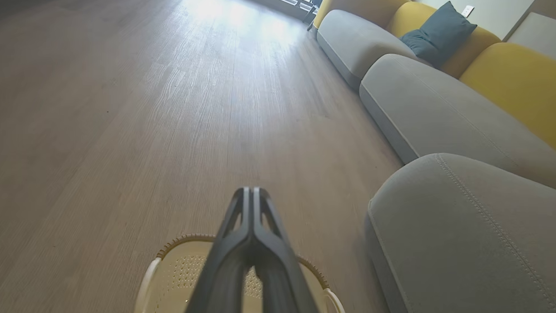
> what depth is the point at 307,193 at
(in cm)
89.2
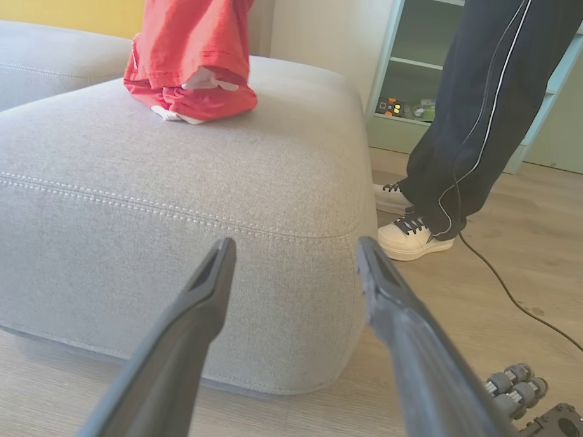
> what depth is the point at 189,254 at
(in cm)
30.6
